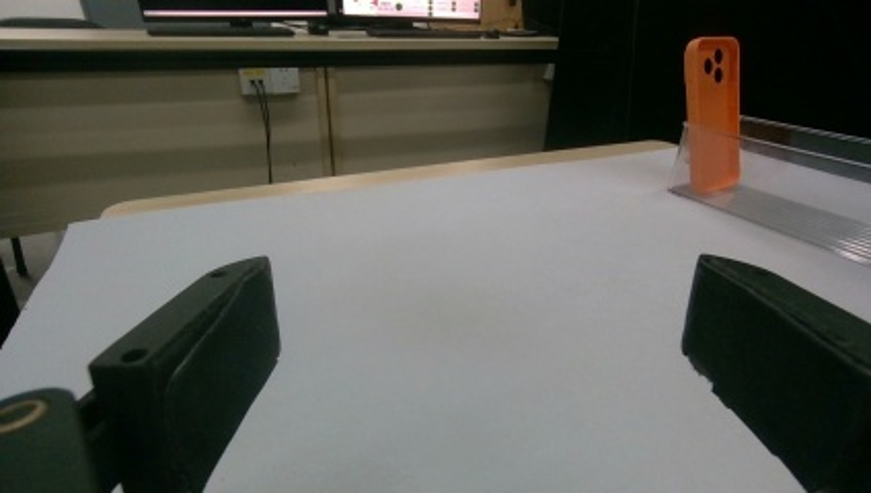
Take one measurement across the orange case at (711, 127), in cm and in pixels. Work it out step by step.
Physical size ≈ 15.1 cm
Opposite edges: (711, 38), (711, 192)
Size in the image = 192 − 38 = 154 px
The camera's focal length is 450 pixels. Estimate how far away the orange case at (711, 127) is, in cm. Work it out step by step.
Distance from the camera = focal length × physical size / size in the image = 450 × 15.1 / 154 = 44.1 cm
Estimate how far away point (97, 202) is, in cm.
124.5
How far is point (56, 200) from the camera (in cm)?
119.7
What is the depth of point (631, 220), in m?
0.397
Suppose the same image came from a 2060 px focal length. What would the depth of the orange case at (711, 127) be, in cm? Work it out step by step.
Distance from the camera = focal length × physical size / size in the image = 2060 × 15.1 / 154 = 202.0 cm
